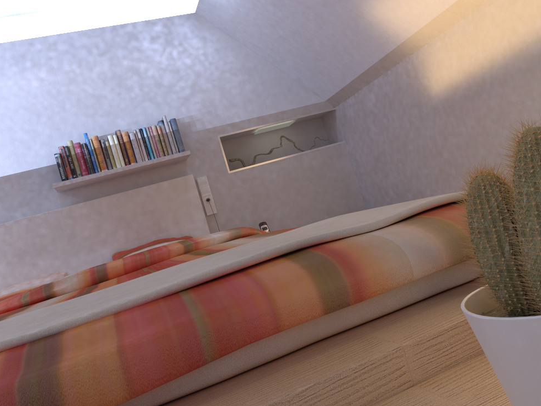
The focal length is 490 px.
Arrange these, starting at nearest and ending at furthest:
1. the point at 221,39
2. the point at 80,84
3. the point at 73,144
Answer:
the point at 73,144, the point at 80,84, the point at 221,39

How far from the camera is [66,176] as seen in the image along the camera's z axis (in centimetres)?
318

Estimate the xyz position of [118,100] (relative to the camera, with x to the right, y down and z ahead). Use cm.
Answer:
(-110, -74, 353)

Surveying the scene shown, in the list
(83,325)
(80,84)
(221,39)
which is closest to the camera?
(83,325)

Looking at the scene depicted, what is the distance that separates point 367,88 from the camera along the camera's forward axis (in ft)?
11.5

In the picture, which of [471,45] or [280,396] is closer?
[280,396]

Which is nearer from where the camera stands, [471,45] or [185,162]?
[471,45]

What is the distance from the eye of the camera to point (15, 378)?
0.60 m

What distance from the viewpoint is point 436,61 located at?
2790 mm

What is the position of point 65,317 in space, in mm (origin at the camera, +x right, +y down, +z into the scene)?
(-319, 178, 761)

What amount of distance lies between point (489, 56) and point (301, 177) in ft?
5.75

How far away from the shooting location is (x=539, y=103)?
225 cm

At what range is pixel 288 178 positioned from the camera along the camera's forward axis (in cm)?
385

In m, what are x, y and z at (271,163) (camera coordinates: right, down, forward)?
(0.01, -0.31, 3.82)

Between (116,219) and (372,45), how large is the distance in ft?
6.67

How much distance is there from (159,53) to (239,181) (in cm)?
113

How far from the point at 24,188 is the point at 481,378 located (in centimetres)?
332

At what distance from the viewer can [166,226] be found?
344 centimetres

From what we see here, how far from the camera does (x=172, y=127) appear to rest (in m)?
3.42

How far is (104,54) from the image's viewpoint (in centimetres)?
353

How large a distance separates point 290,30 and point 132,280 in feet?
8.63

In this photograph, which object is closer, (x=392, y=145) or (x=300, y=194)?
(x=392, y=145)

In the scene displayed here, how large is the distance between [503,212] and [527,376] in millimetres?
137
